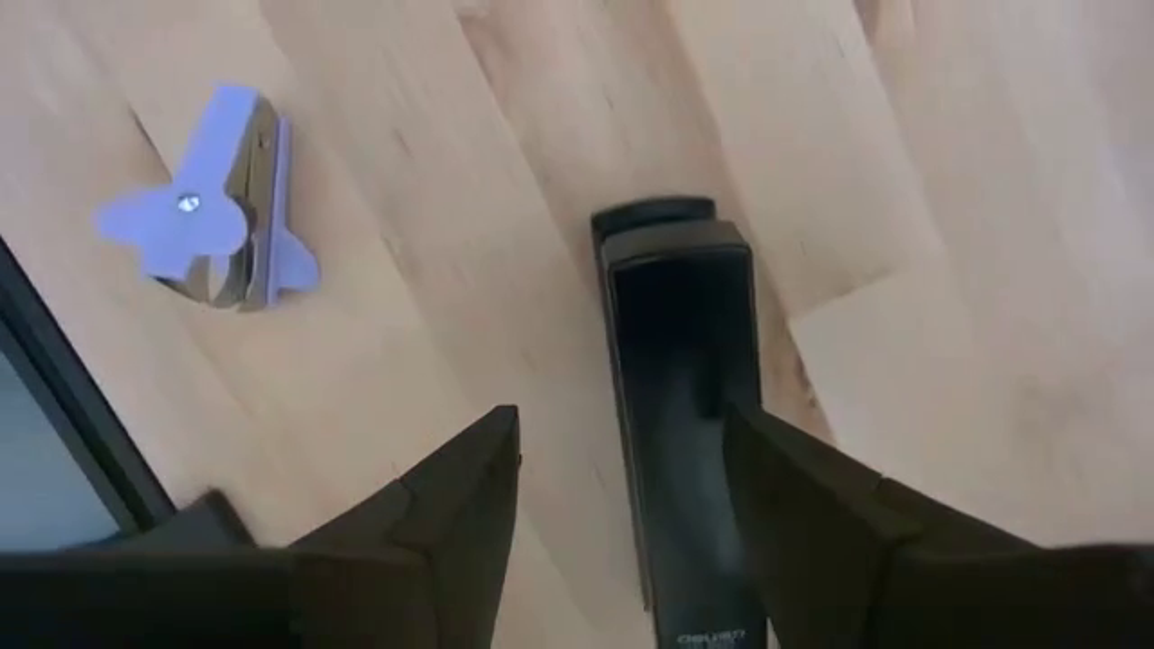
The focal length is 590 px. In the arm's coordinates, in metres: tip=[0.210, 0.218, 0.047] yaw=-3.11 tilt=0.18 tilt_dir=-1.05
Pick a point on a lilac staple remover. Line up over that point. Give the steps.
Lilac staple remover: at (208, 224)
Spot straight below the gripper: (627, 343)
Gap right in the image ≈ -0.095 m
Gap up in the image ≈ 0.037 m
Image right, in the arm's axes = (cos(yaw), sin(yaw)) = (cos(-3.11), sin(-3.11)) = (-1.000, -0.032)
Image up, in the arm's axes = (-sin(yaw), cos(yaw)) = (0.032, -1.000)
Move = gap right * image right + gap up * image up = -0.095 * (-1.000, -0.032) + 0.037 * (0.032, -1.000) = (0.096, -0.034) m
New position = tip + move = (0.210, 0.218) + (0.096, -0.034) = (0.306, 0.184) m
Distance to move = sqrt(0.096^2 + (-0.034)^2) = 0.102 m
Lined up before moving (within 0.02 m)? 0.102 >= 0.02, so no
